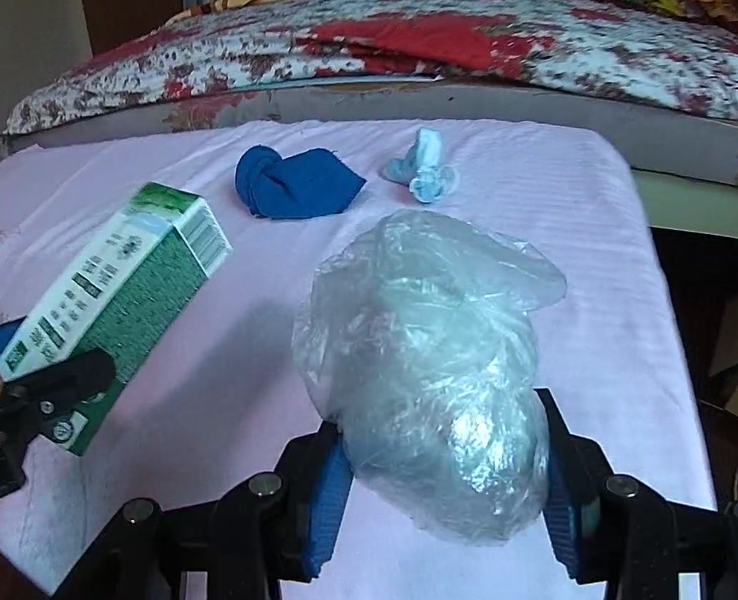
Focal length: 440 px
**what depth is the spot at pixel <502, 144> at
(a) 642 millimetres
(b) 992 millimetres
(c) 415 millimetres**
c

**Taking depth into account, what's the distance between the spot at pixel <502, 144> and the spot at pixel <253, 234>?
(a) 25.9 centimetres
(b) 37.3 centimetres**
a

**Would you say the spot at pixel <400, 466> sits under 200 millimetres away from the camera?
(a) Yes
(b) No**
a

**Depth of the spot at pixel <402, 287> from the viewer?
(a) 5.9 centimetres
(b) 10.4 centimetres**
b

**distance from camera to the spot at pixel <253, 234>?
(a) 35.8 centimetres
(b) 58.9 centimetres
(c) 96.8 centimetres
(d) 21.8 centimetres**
a

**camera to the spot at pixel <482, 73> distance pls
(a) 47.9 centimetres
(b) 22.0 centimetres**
a

